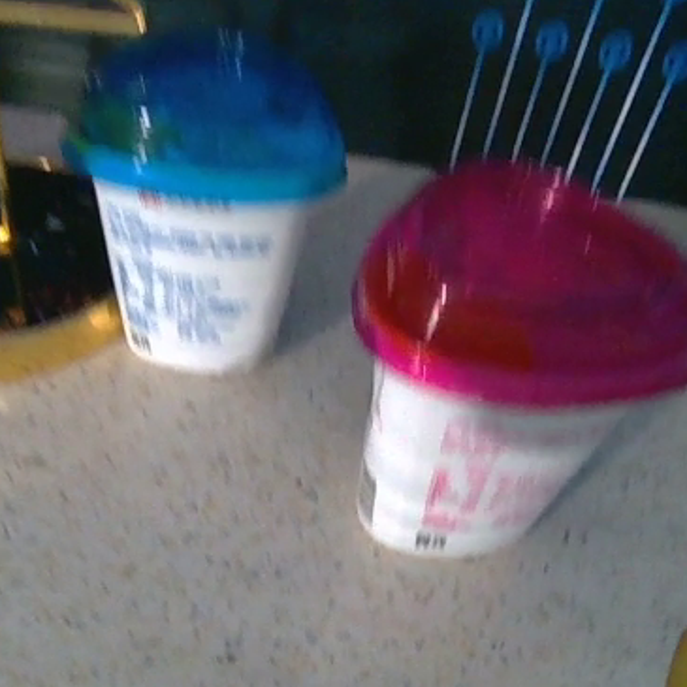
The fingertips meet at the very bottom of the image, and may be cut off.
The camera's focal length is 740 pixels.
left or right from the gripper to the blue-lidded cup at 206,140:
Left.
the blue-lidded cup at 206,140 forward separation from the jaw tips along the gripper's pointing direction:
18.5 centimeters.
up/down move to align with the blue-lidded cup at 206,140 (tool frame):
Up by 4.0 centimeters.
